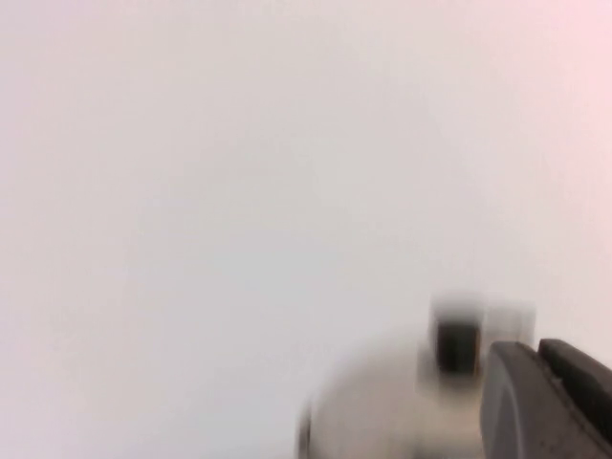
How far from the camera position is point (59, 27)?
1.617 ft

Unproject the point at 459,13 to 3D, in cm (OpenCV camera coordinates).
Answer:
(13.1, -18.7, 48.6)

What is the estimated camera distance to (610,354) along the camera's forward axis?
54.4 cm

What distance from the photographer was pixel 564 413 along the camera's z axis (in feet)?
0.272

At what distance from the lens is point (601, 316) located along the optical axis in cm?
53.5

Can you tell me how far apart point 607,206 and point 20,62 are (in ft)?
1.725

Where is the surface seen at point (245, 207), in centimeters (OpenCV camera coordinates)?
(-5.1, -2.7, 51.9)

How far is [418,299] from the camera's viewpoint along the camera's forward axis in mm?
533

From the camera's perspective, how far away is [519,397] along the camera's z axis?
0.289 ft

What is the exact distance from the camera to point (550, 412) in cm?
8.3

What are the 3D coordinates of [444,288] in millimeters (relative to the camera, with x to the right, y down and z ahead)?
(130, 47, 531)

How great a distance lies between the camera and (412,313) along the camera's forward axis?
0.535 m

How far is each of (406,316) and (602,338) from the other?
7.19 inches

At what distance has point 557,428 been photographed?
0.079m
